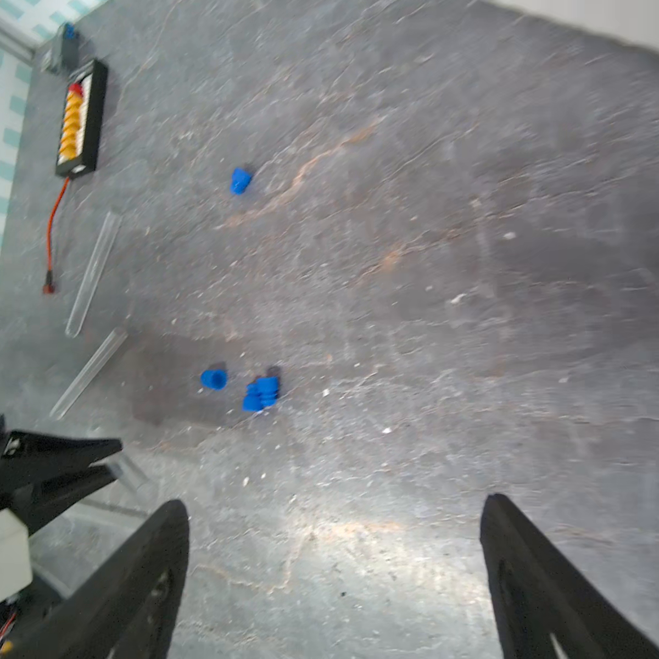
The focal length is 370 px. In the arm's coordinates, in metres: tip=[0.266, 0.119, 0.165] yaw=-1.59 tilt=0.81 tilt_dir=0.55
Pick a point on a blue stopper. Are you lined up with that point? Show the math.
Blue stopper: at (241, 177)
Going straight down, the gripper lands at: (456, 453)
Offset right in the picture ≈ -0.174 m
Offset up in the picture ≈ 0.216 m
Picture right, in the arm's axes = (cos(yaw), sin(yaw)) = (cos(-1.59), sin(-1.59)) = (-0.019, -1.000)
Picture up, in the arm's axes = (-sin(yaw), cos(yaw)) = (1.000, -0.019)
Move = offset right · picture right + offset up · picture up = -0.174 · (-0.019, -1.000) + 0.216 · (1.000, -0.019) = (0.219, 0.170) m
Goal = tip + move = (0.266, 0.119) + (0.219, 0.170) = (0.485, 0.289) m
Distance to move = √(0.219² + 0.170²) = 0.277 m
Lined up (within 0.02 m)? 0.277 ≥ 0.02, so no
